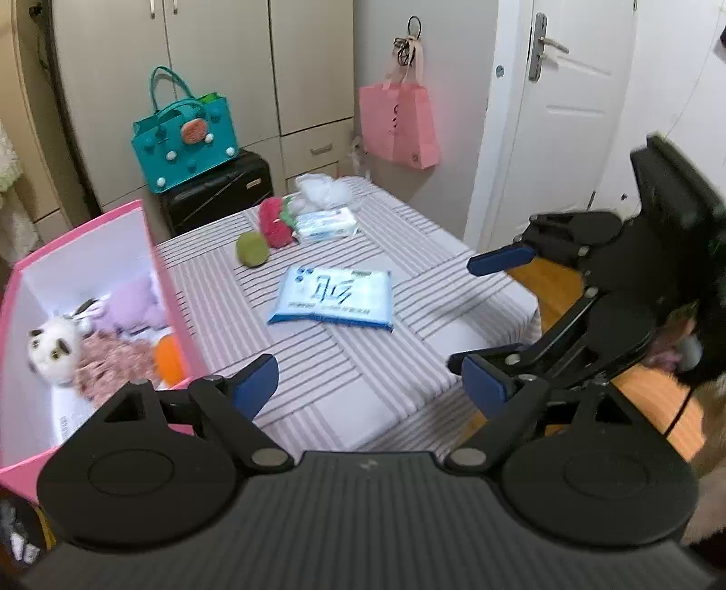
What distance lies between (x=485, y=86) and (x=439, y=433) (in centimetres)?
85.1

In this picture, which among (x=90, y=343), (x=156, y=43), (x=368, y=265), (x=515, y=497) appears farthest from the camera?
(x=156, y=43)

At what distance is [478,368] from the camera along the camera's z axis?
128 mm

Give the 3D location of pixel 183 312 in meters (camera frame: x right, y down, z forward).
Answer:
(-0.212, 0.036, 0.351)

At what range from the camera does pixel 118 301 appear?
0.310 meters

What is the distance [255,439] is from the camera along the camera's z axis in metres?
0.068

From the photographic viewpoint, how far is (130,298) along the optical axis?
31.7 cm

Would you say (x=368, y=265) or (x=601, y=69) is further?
(x=601, y=69)

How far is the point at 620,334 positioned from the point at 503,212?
1083 mm

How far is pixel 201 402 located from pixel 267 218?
36.0 cm

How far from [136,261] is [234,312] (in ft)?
0.535

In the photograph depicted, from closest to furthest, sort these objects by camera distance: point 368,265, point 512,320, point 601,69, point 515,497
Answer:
point 515,497 → point 512,320 → point 368,265 → point 601,69

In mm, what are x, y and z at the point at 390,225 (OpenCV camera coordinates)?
(35, -79, 480)

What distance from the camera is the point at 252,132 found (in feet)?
3.526

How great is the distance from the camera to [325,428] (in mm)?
261

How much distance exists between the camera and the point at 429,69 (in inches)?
34.81

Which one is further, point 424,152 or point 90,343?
point 424,152

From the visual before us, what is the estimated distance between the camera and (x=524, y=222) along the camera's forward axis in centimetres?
124.1

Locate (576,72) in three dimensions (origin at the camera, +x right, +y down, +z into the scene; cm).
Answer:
(72.8, -71.9, 83.9)

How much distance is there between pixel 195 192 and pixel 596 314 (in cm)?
96.1

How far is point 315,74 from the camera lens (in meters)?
1.080

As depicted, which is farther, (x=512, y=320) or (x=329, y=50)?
(x=329, y=50)

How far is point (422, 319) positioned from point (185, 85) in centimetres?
100.2
